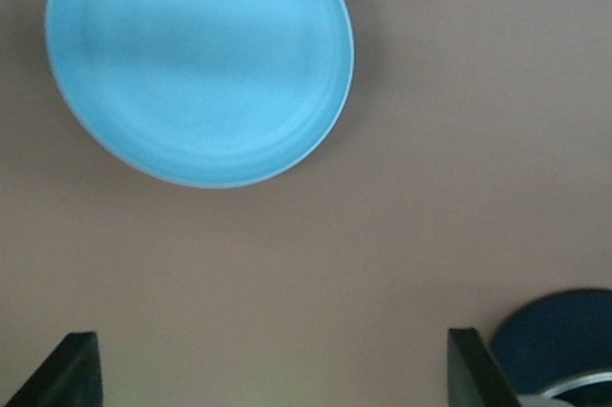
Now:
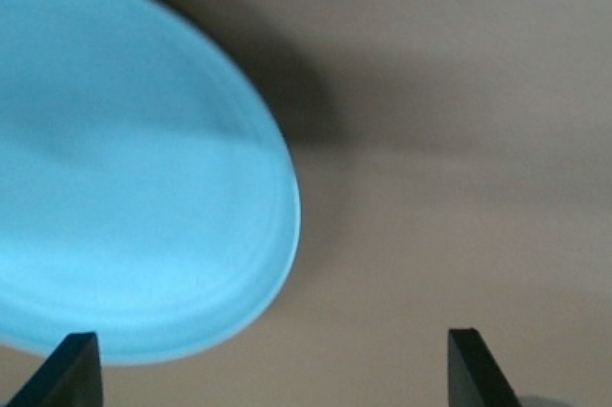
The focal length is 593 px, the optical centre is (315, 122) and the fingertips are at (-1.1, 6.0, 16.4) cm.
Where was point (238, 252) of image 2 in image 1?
[309, 90]
